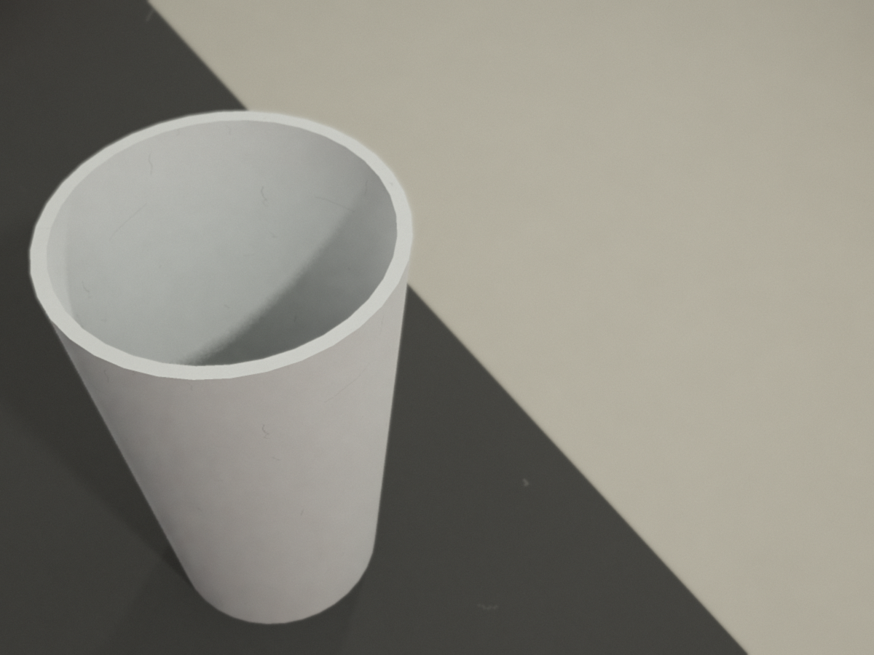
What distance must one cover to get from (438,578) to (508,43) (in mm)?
1330

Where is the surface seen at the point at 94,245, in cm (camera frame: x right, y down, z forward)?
(-7.1, -1.7, 24.5)

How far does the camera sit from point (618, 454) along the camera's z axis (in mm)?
1127

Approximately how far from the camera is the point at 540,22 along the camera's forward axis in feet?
5.206

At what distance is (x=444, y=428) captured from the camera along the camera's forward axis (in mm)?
335

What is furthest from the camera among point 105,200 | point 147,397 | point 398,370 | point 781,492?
point 781,492

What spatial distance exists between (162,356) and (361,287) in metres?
0.053

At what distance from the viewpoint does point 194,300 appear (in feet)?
0.910

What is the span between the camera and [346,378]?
0.221m

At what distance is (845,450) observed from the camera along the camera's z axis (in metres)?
1.132

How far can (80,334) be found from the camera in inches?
8.25

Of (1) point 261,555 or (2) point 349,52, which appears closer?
(1) point 261,555

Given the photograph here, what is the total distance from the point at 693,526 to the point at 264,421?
0.914 m

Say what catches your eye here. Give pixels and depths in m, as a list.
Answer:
- cup (231,288): 0.280 m

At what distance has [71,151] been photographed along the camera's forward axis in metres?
0.412

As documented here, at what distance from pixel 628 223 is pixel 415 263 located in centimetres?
24.9

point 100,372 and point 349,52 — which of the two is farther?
point 349,52

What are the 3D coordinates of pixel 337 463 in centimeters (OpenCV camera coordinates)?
(-2.1, 2.8, 24.3)
